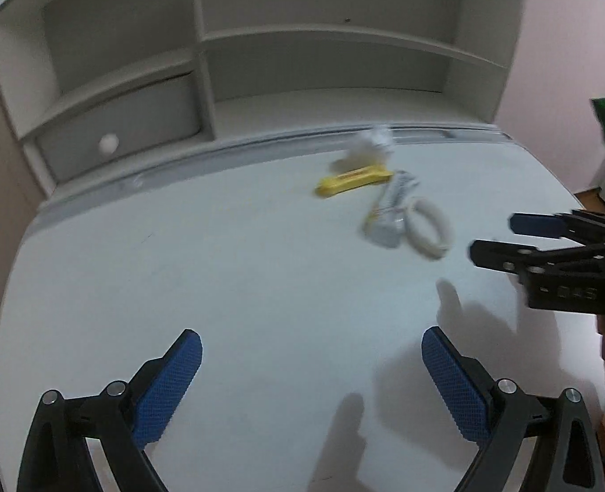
Q1. how far between the point at (x=300, y=70) and the point at (x=330, y=306)
[1] 15.5 inches
[2] 7.5 inches
[3] 32.4 inches
A1. [1] 15.5 inches

Q2. the point at (x=430, y=450) vs the point at (x=330, y=306), which is further away
[1] the point at (x=330, y=306)
[2] the point at (x=430, y=450)
A2. [1] the point at (x=330, y=306)

Q3. how far away is the point at (x=388, y=384) from the camera in this shot
[1] 5.3 inches
[2] 2.8 inches
A3. [1] 5.3 inches

